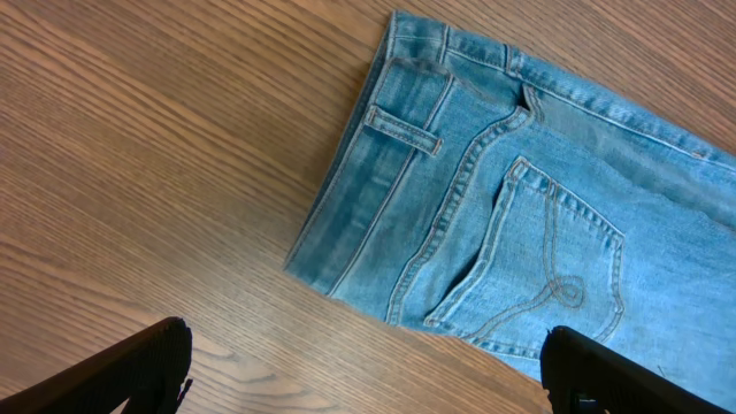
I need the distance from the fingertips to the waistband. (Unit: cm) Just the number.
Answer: 14
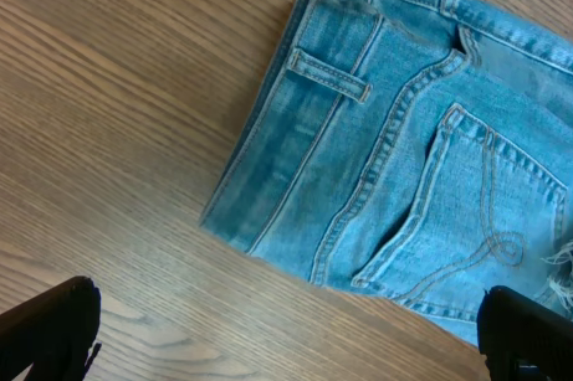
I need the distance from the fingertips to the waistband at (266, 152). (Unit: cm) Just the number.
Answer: 15
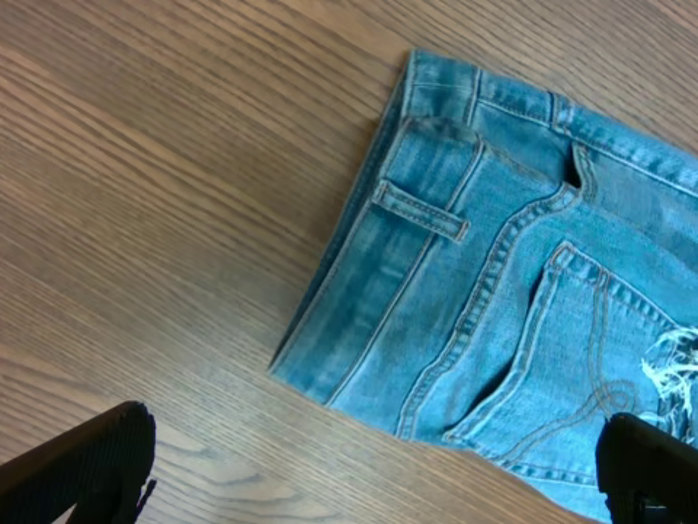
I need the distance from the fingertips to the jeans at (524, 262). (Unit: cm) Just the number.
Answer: 21
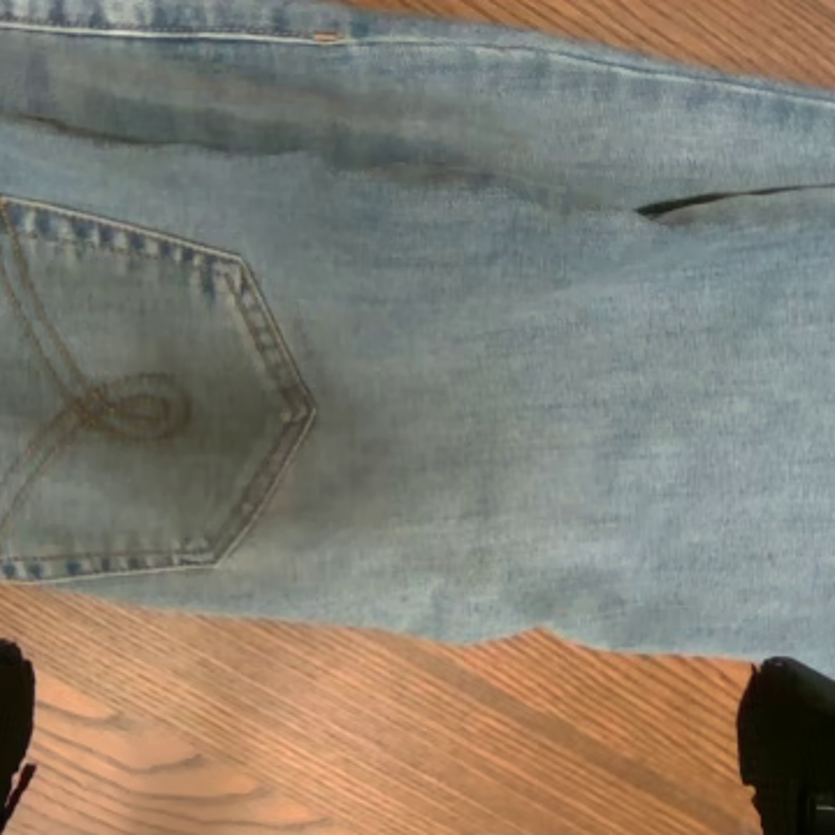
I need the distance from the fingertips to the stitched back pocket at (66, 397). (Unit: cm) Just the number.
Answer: 19
